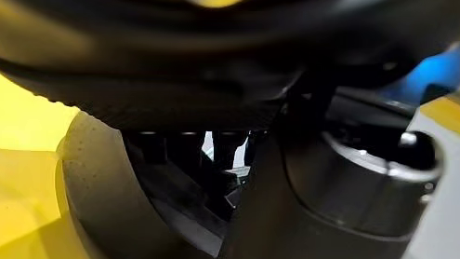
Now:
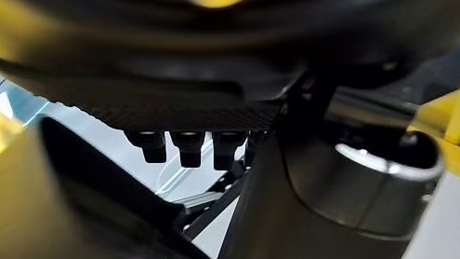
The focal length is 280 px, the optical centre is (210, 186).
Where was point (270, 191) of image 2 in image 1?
on the gripper
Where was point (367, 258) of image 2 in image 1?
on the gripper
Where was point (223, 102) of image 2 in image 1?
on the gripper
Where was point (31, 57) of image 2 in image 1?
on the gripper
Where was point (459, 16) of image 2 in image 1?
on the gripper
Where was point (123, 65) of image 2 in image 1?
on the gripper
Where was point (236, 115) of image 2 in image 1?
on the gripper
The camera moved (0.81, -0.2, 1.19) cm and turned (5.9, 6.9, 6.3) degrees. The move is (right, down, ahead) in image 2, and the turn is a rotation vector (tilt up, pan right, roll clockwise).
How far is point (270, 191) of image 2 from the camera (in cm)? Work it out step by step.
Match in image 1: it moves with the camera, so can't triangulate
Estimated depth ~ 5.6 cm
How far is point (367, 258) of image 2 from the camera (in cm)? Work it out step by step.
Match in image 1: it moves with the camera, so can't triangulate
Estimated depth ~ 5.2 cm
